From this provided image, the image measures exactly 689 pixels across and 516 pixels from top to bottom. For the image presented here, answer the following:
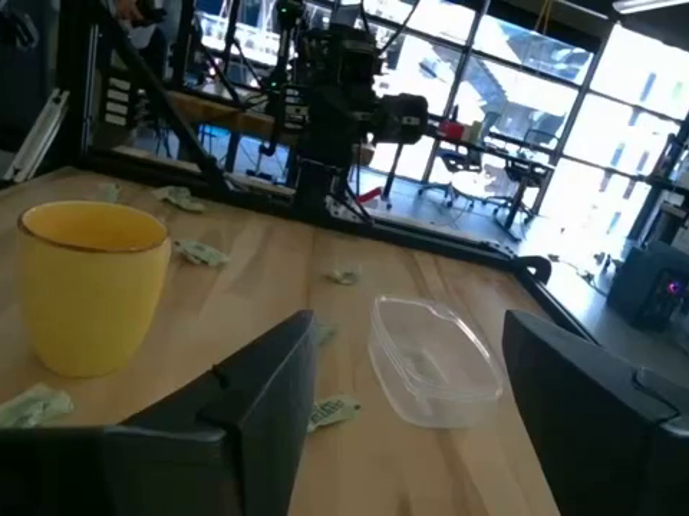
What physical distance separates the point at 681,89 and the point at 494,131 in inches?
70.60

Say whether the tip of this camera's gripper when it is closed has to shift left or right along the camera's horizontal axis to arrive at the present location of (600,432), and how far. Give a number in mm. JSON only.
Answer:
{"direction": "right", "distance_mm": 21}

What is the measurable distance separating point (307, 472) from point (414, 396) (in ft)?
0.31

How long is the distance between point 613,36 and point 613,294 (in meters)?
2.58

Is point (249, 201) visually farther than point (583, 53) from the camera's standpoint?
No

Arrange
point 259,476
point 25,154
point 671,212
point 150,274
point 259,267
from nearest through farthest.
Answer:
point 259,476, point 150,274, point 259,267, point 25,154, point 671,212

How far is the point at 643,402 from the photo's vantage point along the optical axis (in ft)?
0.21

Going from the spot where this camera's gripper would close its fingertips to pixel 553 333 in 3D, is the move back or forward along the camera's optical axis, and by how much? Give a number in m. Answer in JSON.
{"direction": "back", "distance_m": 0.018}

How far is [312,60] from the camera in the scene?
62.6 cm

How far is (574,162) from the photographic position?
4.54 metres

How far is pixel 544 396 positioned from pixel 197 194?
2.347ft

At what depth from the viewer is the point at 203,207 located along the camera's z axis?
0.69 m

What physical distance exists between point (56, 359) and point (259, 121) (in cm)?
151.3

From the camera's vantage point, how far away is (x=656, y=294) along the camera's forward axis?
10.368 feet

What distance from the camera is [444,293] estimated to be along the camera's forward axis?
63.3cm

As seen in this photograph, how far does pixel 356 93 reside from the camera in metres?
0.57

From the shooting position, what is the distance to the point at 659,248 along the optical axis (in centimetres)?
327.1

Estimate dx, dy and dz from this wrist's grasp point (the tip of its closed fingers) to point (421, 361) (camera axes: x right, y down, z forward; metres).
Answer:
(0.058, 0.084, 0.349)

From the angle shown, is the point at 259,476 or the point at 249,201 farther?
the point at 249,201

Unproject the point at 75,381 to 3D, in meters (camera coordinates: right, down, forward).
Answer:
(-0.179, 0.083, 0.324)

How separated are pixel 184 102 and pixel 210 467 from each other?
180.4 centimetres

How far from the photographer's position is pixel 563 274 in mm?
3904

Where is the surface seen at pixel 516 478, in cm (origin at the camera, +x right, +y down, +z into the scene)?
(12.7, 16.4, 33.8)

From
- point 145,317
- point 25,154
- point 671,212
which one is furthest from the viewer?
point 671,212

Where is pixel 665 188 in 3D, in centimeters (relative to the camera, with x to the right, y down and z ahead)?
(252.2, -54.8, 348.1)

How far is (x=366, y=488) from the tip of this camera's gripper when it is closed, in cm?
23.1

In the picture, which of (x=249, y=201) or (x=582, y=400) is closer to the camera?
(x=582, y=400)
